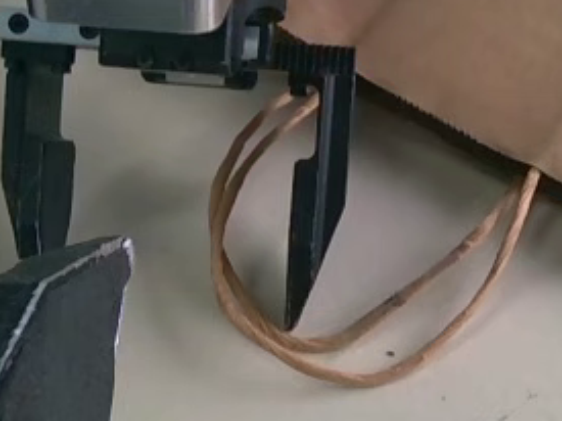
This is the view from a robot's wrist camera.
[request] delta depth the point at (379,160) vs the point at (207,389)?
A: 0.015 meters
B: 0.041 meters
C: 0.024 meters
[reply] B
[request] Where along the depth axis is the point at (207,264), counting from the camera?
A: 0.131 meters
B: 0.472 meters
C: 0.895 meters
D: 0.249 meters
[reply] D
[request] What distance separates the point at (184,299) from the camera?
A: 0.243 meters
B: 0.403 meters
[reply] A
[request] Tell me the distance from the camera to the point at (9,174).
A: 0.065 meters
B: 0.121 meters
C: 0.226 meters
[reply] C
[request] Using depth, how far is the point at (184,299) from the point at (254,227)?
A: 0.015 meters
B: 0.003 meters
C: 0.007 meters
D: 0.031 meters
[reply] D
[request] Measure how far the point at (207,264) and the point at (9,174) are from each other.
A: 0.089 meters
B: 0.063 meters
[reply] B
